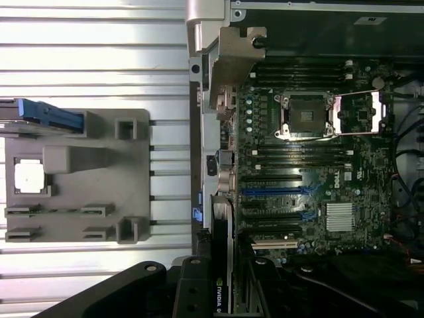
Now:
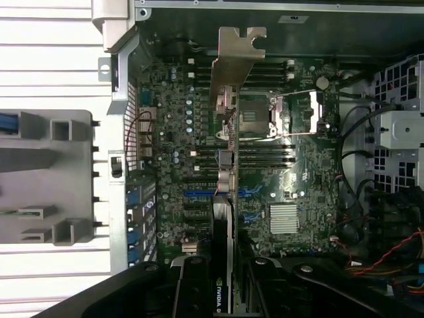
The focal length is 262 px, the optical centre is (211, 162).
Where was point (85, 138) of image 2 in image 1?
[144, 137]
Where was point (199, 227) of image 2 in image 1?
[256, 225]
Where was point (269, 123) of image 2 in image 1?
[326, 123]
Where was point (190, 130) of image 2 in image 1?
[250, 129]
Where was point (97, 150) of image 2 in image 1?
[153, 149]
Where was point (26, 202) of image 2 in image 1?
[85, 200]
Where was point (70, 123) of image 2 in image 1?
[135, 122]
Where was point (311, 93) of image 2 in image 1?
[373, 93]
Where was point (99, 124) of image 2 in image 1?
[155, 124]
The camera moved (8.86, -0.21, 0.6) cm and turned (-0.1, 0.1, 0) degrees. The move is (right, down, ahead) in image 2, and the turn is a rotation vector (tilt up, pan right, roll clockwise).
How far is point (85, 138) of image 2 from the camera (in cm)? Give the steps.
In image 1: (144, 137)
Lens distortion: small
Without the rotation = (144, 137) rotated by (0.1, -0.1, 0) degrees = (144, 137)
Disparity in x = 144 − 85 = 59 px
Pixels from centre = 144 − 211 = -67 px
Depth = (focal length × move right − pixels from centre × move ahead) / disparity = (262 × 8.86 − (-67) × 0.6) / 59 = (2321.32 − (-40.2)) / 59 = 2361.52 / 59 = 40.0 cm
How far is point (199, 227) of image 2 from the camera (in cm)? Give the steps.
In image 1: (256, 225)
Lens distortion: small
Without the rotation = (256, 225) rotated by (0.1, -0.1, 0) degrees = (256, 224)
Disparity in x = 256 − 199 = 57 px
Pixels from centre = 256 − 211 = 45 px
Depth = (focal length × move right − pixels from centre × move ahead) / disparity = (262 × 8.86 − 45 × 0.6) / 57 = (2321.32 − 27) / 57 = 2294.32 / 57 = 40.3 cm
